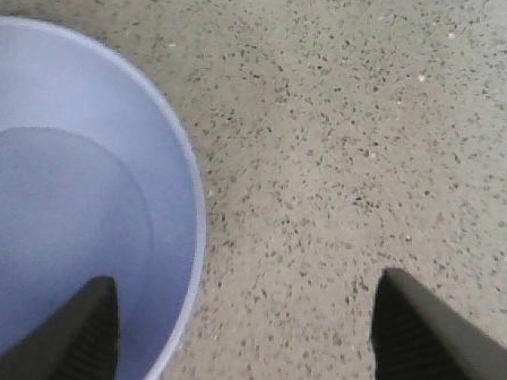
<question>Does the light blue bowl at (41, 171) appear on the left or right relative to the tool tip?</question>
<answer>left</answer>
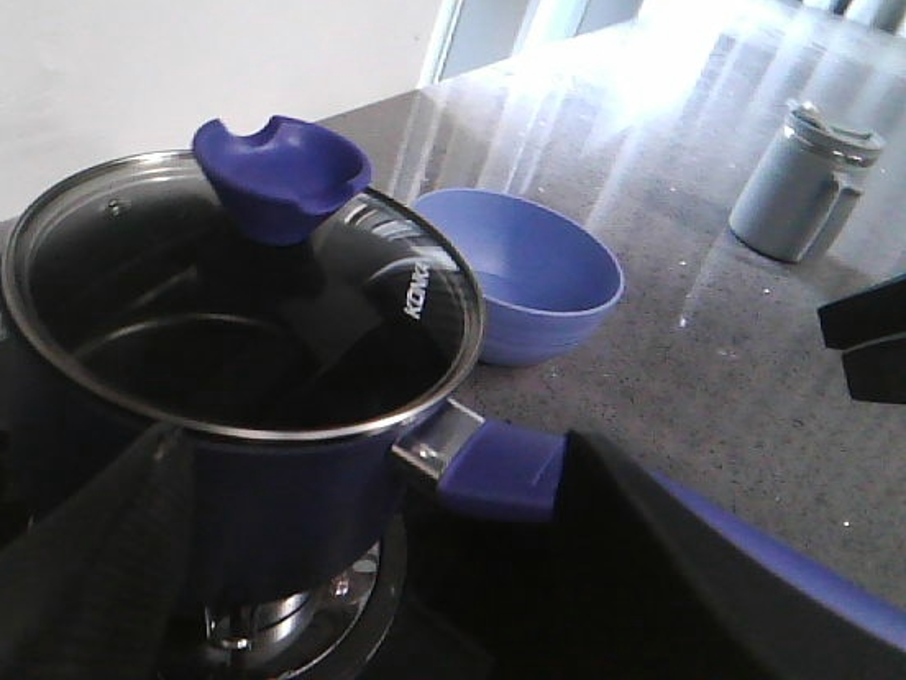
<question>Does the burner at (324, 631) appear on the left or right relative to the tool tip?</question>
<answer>left</answer>
